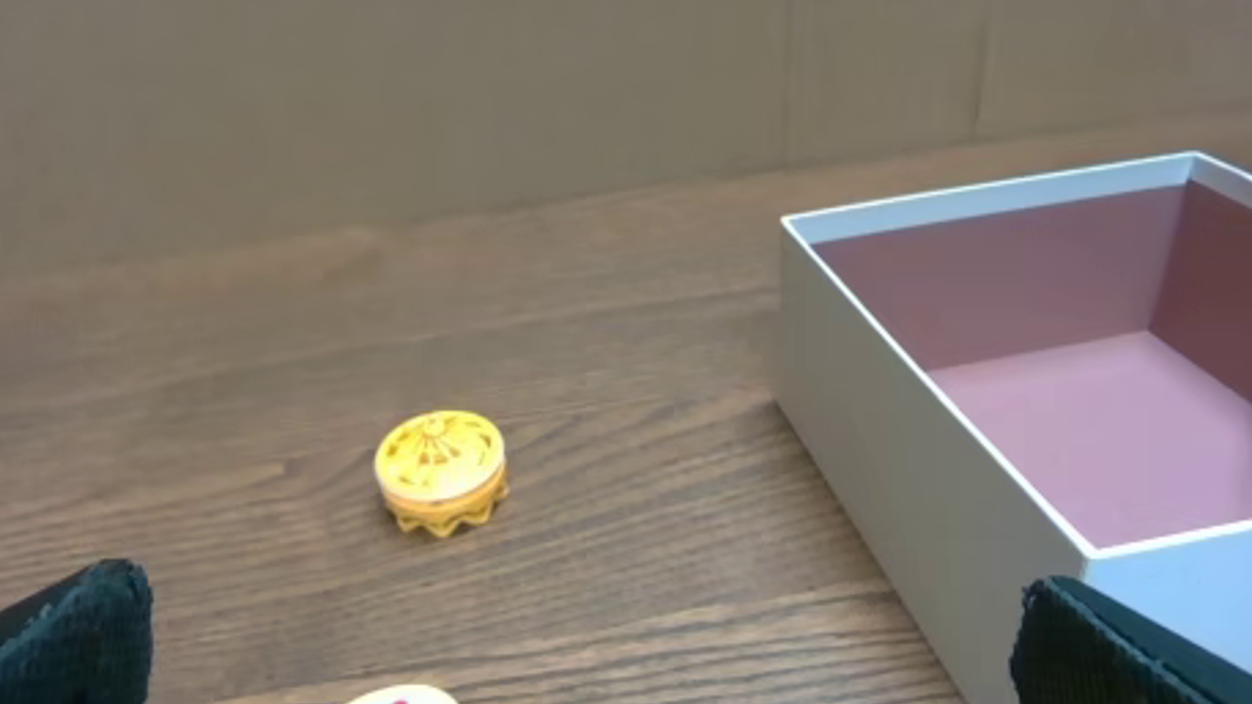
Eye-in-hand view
To grasp the yellow round toy at column 442, row 456, the gripper must open about 49 millimeters.
The yellow round toy at column 442, row 456 has a depth from the camera of 348 millimeters.
